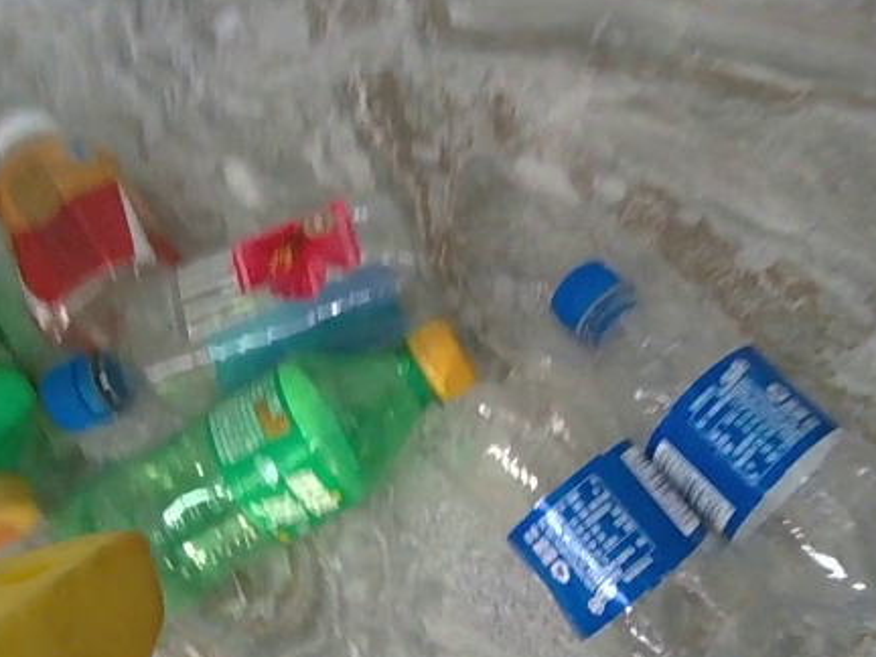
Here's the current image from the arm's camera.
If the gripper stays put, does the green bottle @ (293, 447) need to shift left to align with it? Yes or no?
No.
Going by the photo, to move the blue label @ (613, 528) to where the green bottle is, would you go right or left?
left
